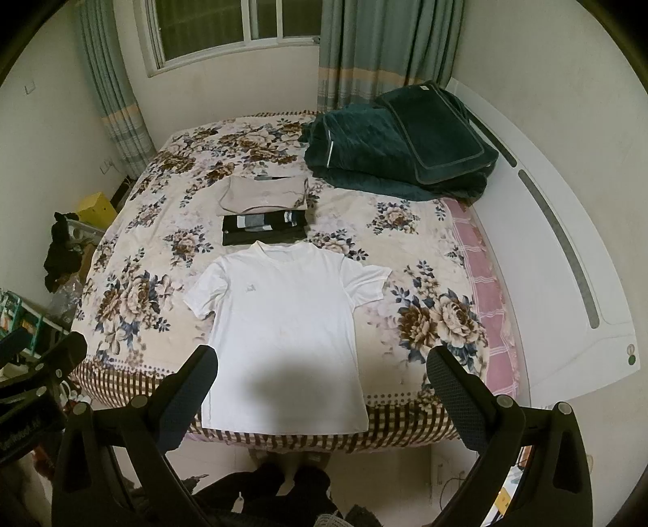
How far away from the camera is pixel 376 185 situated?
0.759 meters

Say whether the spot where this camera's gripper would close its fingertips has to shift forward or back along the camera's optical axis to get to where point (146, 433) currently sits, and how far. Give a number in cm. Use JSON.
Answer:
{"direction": "back", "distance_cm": 7.6}

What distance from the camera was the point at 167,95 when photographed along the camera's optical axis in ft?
3.247

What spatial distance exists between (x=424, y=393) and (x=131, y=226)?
1018 millimetres

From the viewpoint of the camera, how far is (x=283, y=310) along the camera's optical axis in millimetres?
540

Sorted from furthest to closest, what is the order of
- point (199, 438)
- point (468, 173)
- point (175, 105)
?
point (175, 105) → point (468, 173) → point (199, 438)

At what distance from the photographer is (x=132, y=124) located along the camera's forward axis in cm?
101.0

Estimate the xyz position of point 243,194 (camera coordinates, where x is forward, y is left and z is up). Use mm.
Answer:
(567, 188, 186)

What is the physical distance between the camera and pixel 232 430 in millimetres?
404

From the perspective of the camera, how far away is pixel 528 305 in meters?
0.514

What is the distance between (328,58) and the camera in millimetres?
876

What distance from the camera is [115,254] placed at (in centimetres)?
62.8

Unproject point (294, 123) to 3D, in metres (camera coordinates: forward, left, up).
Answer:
(0.999, 0.120, 0.678)

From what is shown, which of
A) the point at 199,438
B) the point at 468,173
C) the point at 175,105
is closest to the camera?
the point at 199,438

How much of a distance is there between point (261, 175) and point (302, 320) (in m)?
0.540

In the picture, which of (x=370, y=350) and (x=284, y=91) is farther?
(x=284, y=91)

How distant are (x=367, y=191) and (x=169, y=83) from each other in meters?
1.319

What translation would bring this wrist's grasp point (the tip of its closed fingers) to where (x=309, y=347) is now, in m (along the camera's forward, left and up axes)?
(0.367, 0.023, -0.120)

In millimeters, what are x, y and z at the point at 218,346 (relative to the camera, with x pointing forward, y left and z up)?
(486, 218, -162)

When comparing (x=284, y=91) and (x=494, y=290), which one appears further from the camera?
(x=284, y=91)

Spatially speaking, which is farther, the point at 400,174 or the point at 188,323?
the point at 400,174

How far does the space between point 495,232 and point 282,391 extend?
79.7cm

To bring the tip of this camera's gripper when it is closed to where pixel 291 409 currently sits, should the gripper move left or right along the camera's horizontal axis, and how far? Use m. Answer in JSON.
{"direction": "left", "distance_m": 0.056}

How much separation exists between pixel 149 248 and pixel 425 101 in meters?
1.084

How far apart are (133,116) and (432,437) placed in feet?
6.562

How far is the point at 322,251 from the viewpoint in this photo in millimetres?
634

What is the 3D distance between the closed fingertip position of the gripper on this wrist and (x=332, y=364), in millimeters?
383
